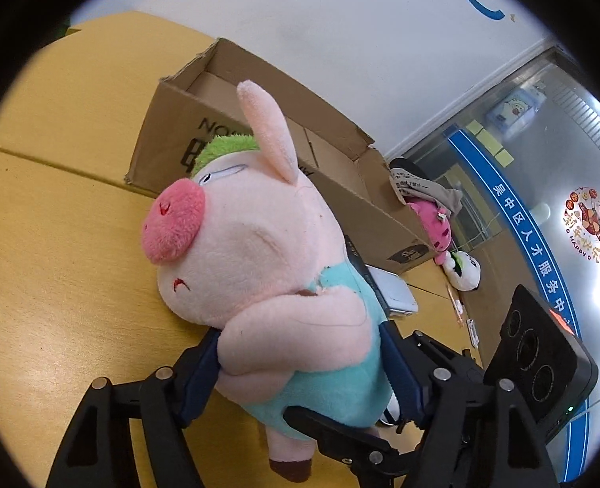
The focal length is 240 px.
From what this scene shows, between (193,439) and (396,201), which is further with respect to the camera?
(396,201)

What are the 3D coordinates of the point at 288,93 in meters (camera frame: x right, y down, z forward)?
(-0.023, -0.303, 0.422)

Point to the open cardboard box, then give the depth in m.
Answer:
(300, 101), 0.442 m

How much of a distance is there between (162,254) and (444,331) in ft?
1.860

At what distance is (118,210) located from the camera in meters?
0.139

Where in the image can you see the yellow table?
[63,241]

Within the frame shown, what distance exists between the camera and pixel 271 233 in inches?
3.47

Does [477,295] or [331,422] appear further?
[477,295]

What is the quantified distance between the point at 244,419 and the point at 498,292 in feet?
3.182

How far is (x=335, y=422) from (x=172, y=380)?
0.066 metres

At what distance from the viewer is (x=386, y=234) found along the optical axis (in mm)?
286

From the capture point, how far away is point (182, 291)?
0.097 metres

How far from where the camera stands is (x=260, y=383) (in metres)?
0.086

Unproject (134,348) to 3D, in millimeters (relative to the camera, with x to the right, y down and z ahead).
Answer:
(-94, 57, 105)

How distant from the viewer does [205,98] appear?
0.280m

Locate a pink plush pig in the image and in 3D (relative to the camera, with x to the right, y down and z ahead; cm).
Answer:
[261,269], at (-1.4, 0.9, 8.9)

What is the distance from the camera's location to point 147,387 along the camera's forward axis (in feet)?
0.190

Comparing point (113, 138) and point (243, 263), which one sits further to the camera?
point (113, 138)

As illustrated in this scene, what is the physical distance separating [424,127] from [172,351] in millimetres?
1280

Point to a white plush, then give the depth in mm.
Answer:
(465, 271), 682 mm

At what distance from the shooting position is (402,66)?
728 mm
